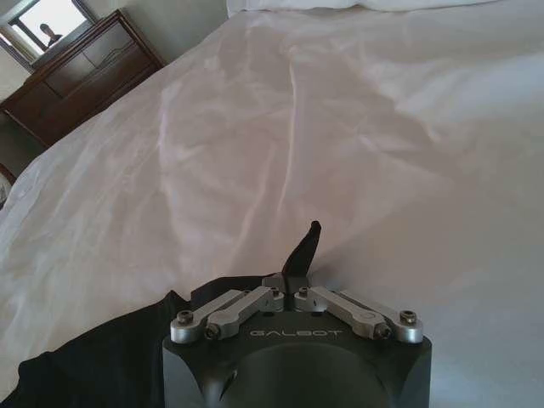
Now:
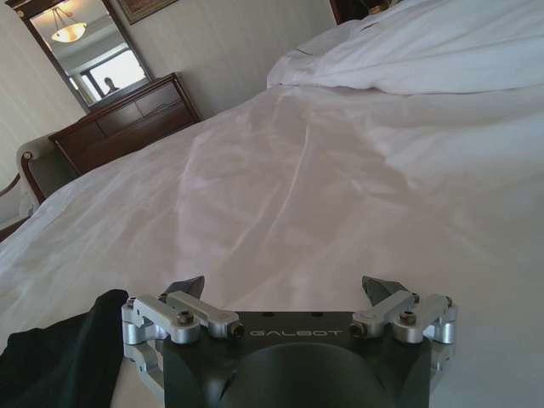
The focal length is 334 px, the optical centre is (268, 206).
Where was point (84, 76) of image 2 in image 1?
[15, 26]
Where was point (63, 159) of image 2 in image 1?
[20, 129]
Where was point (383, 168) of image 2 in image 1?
[395, 117]
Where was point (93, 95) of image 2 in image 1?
[33, 49]
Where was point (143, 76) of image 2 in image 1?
[83, 19]
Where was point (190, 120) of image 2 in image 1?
[150, 64]
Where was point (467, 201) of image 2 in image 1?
[521, 166]
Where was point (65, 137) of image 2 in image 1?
[14, 104]
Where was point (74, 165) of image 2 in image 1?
[34, 134]
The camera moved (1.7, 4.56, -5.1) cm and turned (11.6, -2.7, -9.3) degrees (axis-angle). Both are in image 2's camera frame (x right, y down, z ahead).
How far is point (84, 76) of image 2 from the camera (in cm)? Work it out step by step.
Same point in image 1: (15, 26)
Lens distortion: small
Corrected for the turn = (15, 26) rotated by (-11.6, 2.7, 9.3) degrees = (83, 78)
Disparity in y = 78 - 76 = 2 px, too small to triangulate
Depth ≈ 300.2 cm
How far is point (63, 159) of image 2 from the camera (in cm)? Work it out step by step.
Same point in image 1: (20, 129)
Lens distortion: small
Corrected for the turn = (20, 129) rotated by (-11.6, 2.7, 9.3) degrees = (61, 164)
Disparity in y = 164 - 159 = 5 px, too small to triangulate
Depth ≈ 299.3 cm
